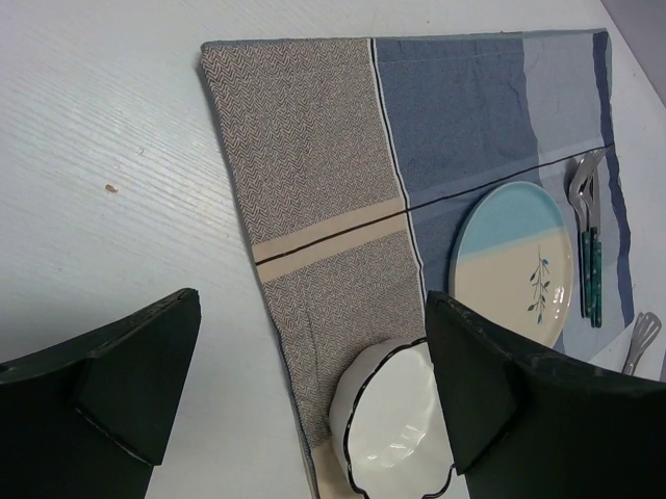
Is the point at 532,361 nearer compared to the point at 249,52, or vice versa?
the point at 532,361

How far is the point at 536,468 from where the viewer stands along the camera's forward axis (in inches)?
2.90

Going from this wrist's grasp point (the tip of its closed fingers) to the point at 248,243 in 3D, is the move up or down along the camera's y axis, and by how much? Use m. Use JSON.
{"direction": "up", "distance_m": 0.024}

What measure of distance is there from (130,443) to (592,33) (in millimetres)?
645

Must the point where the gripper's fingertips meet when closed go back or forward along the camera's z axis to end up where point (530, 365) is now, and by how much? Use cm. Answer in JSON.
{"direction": "back", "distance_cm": 7.0}

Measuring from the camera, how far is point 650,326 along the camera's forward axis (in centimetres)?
64.3

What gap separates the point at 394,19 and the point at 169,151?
0.744 ft

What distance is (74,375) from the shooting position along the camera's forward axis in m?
0.075

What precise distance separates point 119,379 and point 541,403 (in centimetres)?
8.7

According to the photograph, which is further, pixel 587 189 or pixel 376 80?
pixel 587 189

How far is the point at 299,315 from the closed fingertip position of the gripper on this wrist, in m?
0.160

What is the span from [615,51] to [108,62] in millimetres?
625

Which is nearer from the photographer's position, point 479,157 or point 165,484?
point 165,484

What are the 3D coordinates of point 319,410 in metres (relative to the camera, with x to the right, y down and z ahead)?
(-0.004, 0.123, 0.320)

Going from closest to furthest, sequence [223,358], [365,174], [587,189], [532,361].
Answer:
[532,361]
[223,358]
[365,174]
[587,189]

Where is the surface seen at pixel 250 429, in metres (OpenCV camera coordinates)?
(-0.054, 0.128, 0.295)

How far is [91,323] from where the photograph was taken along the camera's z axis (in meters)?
0.240

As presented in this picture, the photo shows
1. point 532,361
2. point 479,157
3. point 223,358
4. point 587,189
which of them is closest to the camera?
point 532,361

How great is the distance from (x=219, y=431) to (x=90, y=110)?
22.2cm

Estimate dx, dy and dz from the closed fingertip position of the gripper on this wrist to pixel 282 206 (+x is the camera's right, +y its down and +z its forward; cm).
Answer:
(-2.5, -5.1, 14.6)

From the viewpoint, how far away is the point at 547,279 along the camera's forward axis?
0.472m

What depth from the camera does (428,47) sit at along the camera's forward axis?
364 millimetres

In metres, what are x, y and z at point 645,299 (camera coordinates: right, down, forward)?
(0.499, 0.072, 0.629)

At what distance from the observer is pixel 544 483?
0.241ft

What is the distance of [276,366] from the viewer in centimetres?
30.3

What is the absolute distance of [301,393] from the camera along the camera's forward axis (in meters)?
0.308

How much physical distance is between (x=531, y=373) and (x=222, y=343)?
0.238 metres
